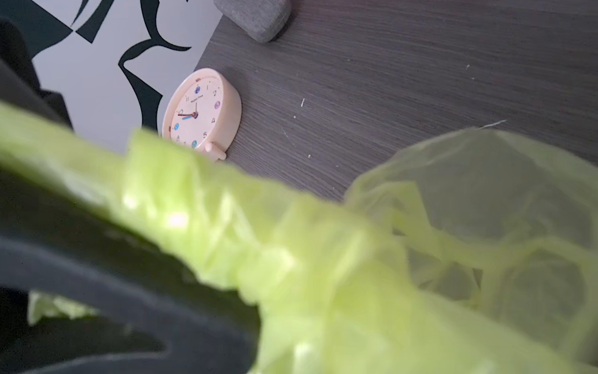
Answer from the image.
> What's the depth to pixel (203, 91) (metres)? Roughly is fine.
0.44 meters.
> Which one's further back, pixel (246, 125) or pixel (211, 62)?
Pixel (211, 62).
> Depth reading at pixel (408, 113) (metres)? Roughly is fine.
0.31 meters.
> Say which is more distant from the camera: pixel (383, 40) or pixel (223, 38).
Pixel (223, 38).
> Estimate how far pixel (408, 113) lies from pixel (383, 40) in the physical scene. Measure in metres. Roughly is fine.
0.08 meters.
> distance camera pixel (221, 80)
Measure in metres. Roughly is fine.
0.41 meters.
